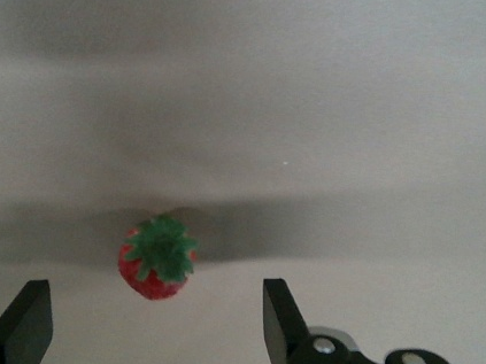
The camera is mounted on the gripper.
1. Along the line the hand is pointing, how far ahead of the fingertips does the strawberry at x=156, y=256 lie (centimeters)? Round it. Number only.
2
